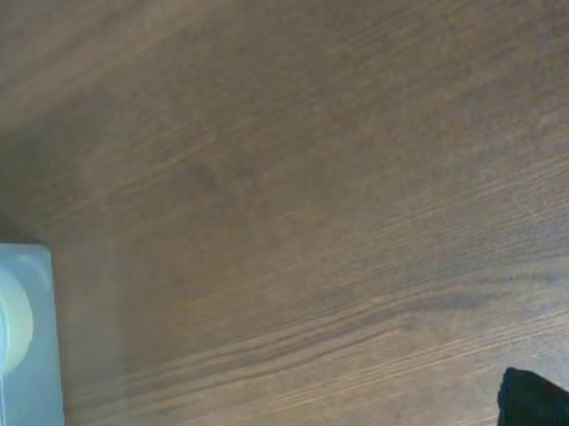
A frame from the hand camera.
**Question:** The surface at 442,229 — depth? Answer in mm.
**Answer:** 387 millimetres

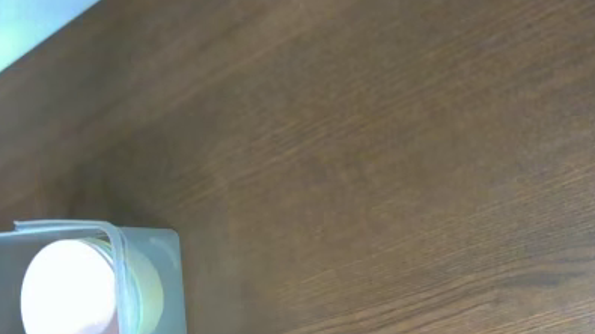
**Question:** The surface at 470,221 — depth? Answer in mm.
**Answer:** 374 millimetres

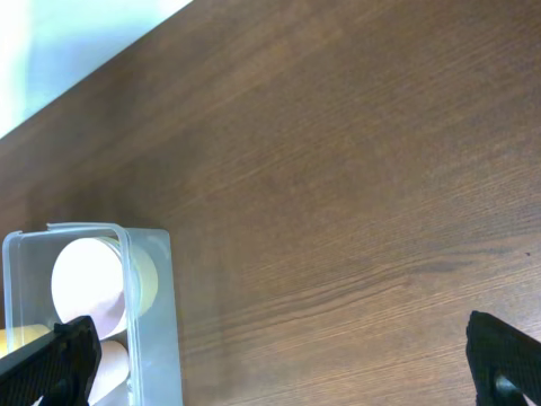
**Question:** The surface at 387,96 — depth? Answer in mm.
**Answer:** 385 millimetres

